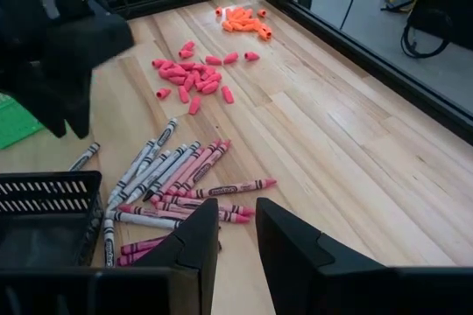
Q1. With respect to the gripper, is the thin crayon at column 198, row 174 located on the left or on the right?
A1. left

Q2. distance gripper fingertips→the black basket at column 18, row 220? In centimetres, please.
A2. 27

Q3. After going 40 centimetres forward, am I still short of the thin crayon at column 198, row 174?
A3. no

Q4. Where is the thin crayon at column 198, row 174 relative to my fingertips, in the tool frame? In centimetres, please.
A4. 3 left; 7 down; 18 forward

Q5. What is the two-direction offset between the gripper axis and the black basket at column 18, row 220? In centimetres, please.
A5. 21 left; 10 down

